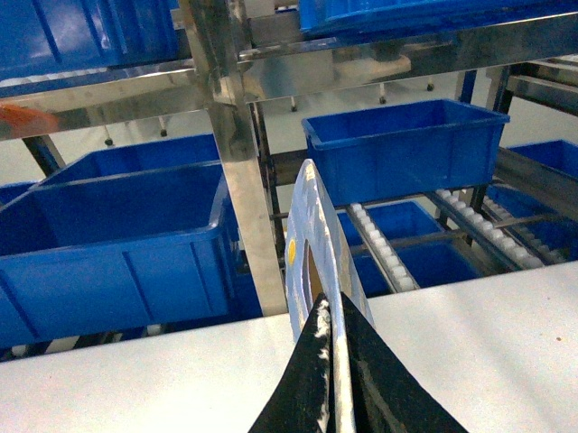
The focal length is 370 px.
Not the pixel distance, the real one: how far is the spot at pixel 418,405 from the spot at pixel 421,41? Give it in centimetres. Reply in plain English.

I'd say 32.0cm.

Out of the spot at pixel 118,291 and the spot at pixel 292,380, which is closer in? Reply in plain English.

The spot at pixel 292,380, by the look of it.

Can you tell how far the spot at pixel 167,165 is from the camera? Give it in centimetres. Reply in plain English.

Close to 114.3cm.

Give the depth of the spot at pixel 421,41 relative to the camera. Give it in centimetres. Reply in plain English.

30.8cm.

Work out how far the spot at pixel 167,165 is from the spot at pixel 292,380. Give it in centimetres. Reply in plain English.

It comes to 116.8cm.

